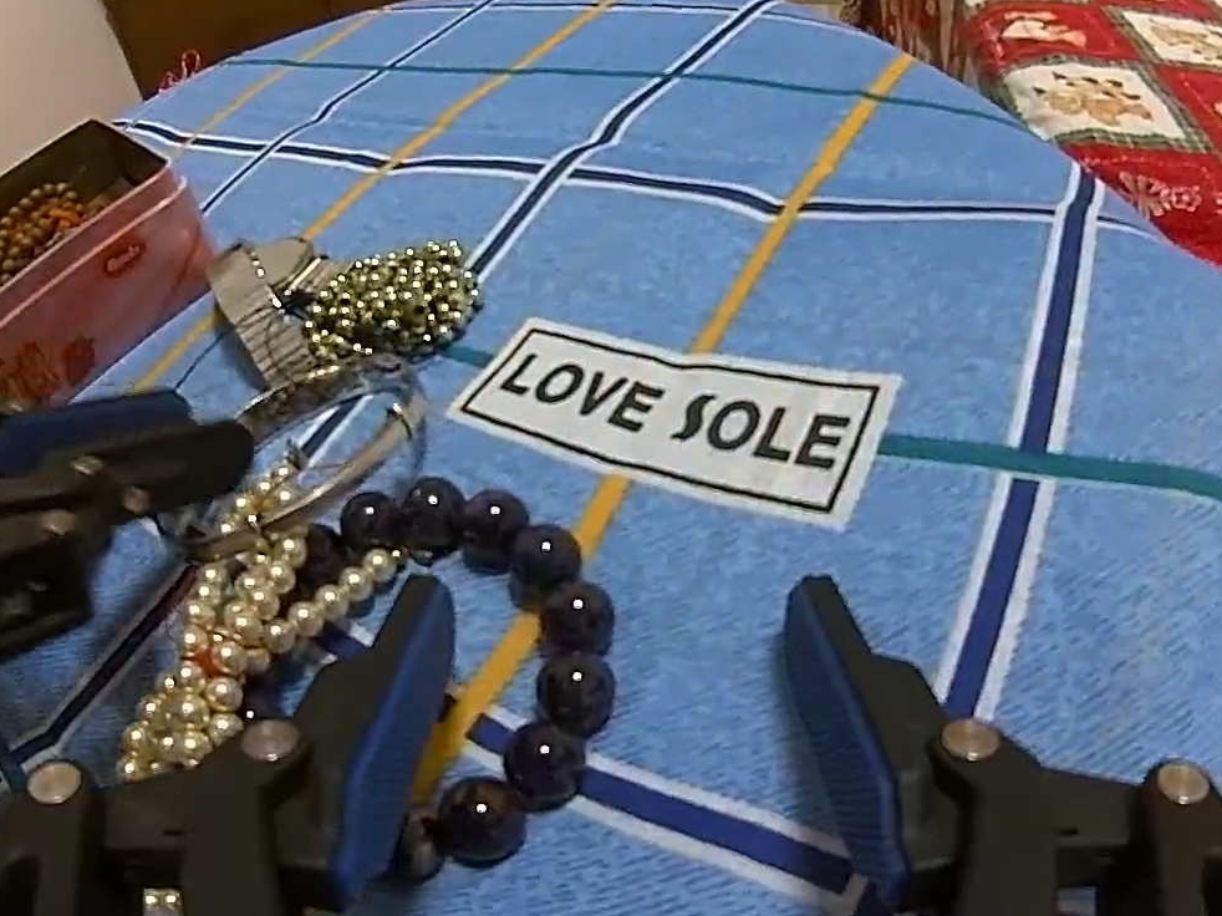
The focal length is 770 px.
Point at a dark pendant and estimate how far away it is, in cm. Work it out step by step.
Position in the image: (573, 687)
Endpoints: (536, 694), (614, 694)
Size in pixels = 614 - 536 = 78 px
Actual size ≈ 1.3 cm
Distance = focal length · actual size / size in pixels = 770 · 1.3 / 78 = 12.8 cm
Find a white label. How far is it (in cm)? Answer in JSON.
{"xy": [780, 439], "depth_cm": 15.2}
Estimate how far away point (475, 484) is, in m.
0.165
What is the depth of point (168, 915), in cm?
9.4
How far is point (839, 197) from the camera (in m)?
0.202
